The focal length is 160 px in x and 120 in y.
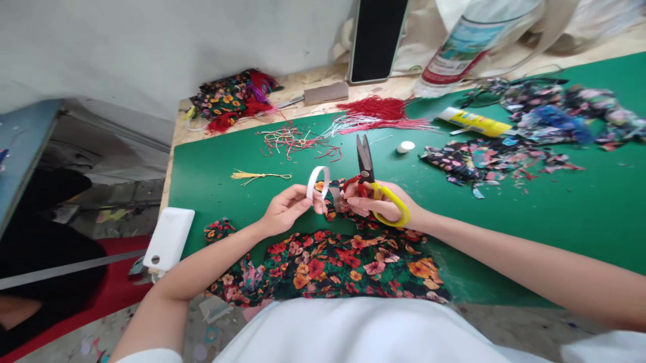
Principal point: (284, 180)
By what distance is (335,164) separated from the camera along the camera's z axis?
0.315 meters

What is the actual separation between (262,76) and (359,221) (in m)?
0.485

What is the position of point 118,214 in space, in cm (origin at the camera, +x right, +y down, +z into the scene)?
(-155.5, 41.9, 150.9)

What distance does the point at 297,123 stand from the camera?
35.5cm

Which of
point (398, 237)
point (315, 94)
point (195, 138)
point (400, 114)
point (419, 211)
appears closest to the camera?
point (419, 211)

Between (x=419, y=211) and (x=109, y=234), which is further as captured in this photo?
(x=109, y=234)

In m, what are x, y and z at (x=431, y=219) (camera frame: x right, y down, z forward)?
(0.189, 0.065, 0.207)

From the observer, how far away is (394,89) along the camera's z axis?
32.7 cm

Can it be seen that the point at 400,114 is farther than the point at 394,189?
Yes

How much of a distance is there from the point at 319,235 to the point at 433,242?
164 mm

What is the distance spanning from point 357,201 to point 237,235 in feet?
0.646

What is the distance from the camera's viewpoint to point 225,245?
26.1 centimetres

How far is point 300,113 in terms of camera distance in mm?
365

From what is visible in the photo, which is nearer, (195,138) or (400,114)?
(400,114)

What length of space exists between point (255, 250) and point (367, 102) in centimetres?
43.2

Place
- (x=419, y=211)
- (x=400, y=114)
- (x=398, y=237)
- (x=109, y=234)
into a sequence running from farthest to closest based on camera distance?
(x=109, y=234) → (x=400, y=114) → (x=398, y=237) → (x=419, y=211)

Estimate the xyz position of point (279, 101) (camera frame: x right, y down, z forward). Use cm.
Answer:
(-1.1, -25.4, 38.8)

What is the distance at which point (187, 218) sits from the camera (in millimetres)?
333

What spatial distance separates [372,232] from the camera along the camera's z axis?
25.1 cm

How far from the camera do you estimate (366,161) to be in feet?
0.588

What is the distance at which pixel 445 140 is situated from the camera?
274 mm

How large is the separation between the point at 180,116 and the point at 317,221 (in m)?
0.524

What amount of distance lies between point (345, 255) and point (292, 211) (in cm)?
13.2
